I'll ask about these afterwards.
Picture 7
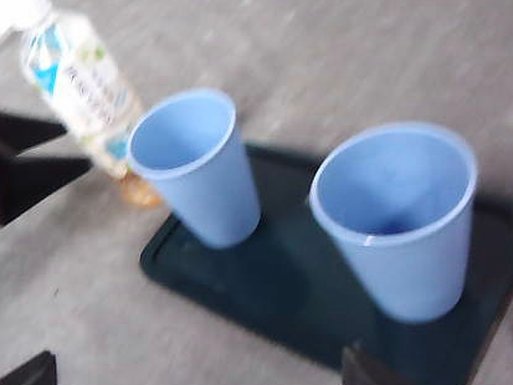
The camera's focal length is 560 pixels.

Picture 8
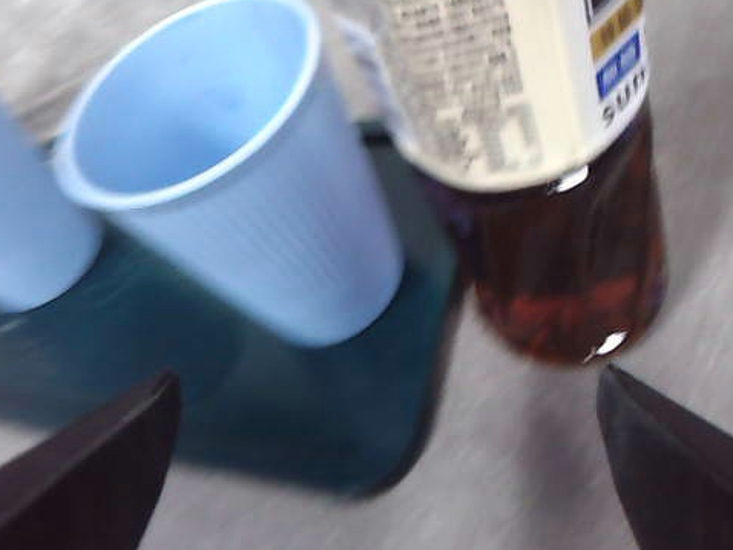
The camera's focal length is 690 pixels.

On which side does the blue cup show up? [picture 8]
left

